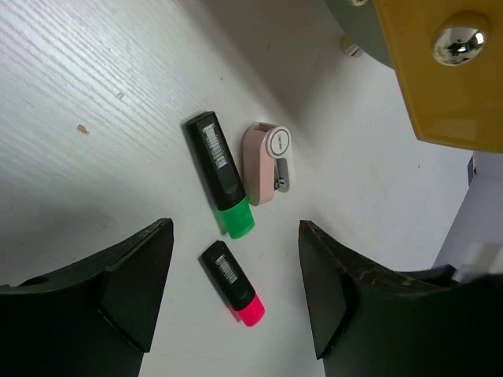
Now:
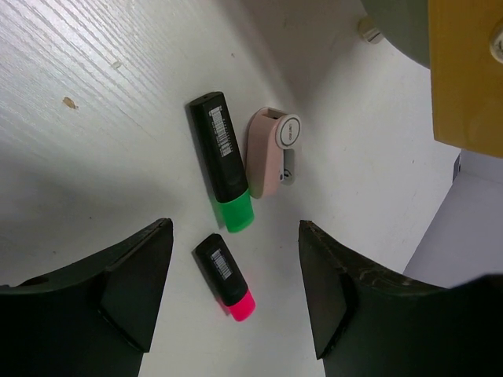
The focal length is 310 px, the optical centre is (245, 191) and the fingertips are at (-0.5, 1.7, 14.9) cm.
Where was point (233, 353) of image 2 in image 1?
[247, 360]
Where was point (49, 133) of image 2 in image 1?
[67, 155]
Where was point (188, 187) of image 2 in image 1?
[189, 198]
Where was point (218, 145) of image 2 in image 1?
[213, 158]
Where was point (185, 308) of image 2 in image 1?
[196, 313]
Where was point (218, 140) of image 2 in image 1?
[213, 153]
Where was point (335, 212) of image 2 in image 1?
[340, 218]
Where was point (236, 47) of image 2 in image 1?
[224, 71]
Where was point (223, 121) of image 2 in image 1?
[216, 136]
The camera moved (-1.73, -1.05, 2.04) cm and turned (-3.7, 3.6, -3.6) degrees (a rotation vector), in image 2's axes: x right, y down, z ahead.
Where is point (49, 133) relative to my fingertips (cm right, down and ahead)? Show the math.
Same point in image 1: (67, 155)
Lens distortion: small
With the camera's turn undone = (67, 155) rotated by (3.7, -3.6, 3.6) degrees = (41, 120)
Shift in y = 120 - 133 = -13 px
Pixels from centre = 120 - 191 = -71 px
Depth = (focal length · move down - pixels from centre · move ahead) / shift = (310 · (-1.05) - (-71) · 2.04) / (-13) = (-325.5 - (-144.84)) / (-13) = -180.66 / (-13) = 13.9 cm
Right of the camera = (x - centre x) · depth / focal length = (49 - 245) · 13.9 / 310 = -8.8 cm
Down from the camera = (y - centre y) · depth / focal length = (133 - 191) · 13.9 / 310 = -2.6 cm
From the fingertips = (right, down, depth) - fingertips = (-8.8, -2.6, 13.9) - (-0.5, 1.7, 14.9) = (-8.3, -4.3, -1.0) cm
Between the fingers? no
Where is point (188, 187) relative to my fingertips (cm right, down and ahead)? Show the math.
Same point in image 1: (189, 198)
Lens distortion: small
With the camera's turn undone = (189, 198) rotated by (3.7, -3.6, 3.6) degrees = (169, 174)
Shift in x = 169 - 188 = -19 px
Pixels from centre = 169 - 245 = -76 px
Depth = (focal length · move right - pixels from centre · move ahead) / shift = (310 · (-1.73) - (-76) · 2.04) / (-19) = (-536.3 - (-155.04)) / (-19) = -381.26 / (-19) = 20.1 cm
Right of the camera = (x - centre x) · depth / focal length = (188 - 245) · 20.1 / 310 = -3.7 cm
Down from the camera = (y - centre y) · depth / focal length = (187 - 191) · 20.1 / 310 = -0.3 cm
From the fingertips = (right, down, depth) - fingertips = (-3.7, -0.3, 20.1) - (-0.5, 1.7, 14.9) = (-3.2, -2.0, 5.2) cm
Between the fingers? no
